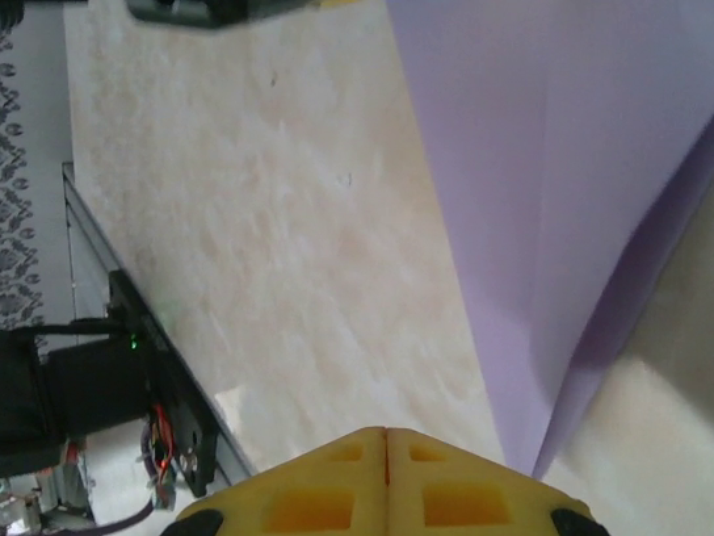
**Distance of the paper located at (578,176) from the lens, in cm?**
10.7 centimeters

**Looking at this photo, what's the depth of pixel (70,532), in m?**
0.327 meters

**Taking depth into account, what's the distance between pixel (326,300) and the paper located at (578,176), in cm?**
10.9 centimeters

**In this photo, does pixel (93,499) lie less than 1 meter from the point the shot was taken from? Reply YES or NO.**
YES

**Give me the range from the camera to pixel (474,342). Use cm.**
13.9 centimeters

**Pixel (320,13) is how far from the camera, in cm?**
16.9 centimeters

